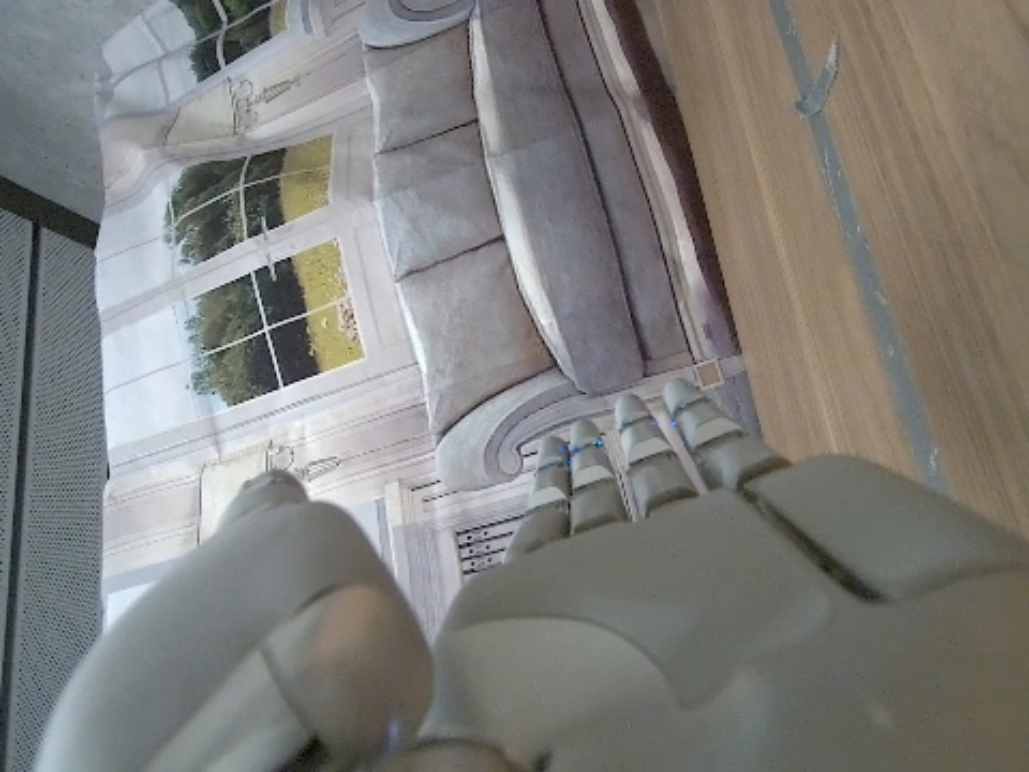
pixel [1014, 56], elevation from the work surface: 0mm
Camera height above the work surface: 128mm
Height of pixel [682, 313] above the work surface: 49mm
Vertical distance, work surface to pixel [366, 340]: 430mm
